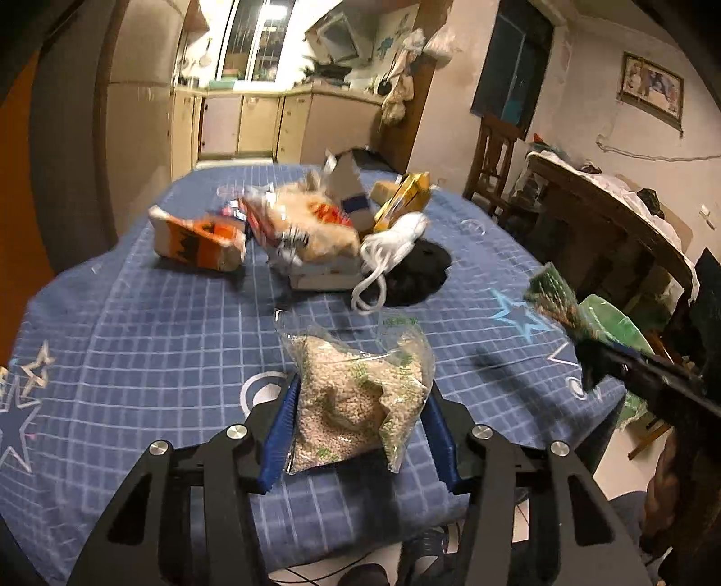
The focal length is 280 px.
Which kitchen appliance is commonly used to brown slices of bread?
A toaster
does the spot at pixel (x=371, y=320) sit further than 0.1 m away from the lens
yes
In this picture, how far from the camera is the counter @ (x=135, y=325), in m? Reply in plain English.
The depth is 0.163 m.
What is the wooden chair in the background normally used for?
It is normally used for sitting on.
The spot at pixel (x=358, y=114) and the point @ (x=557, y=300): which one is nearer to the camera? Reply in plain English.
The point @ (x=557, y=300) is closest.
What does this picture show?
It shows a gripper holding a clear plastic bag of small pale pellets or grains over a bed-like surface with a blue checked cover, with a kitchen in the background.
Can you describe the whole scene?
A black gripper holds a clear bag of pale grains above a blue checked cloth decorated with stars. A pile of packages and a white cord lie farther back on the cloth, and another dark gripper holding something reaches in from the right. Behind them are kitchen cupboards, a wooden chair and a framed picture on the wall.
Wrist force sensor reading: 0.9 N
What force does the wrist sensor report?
0.9 N
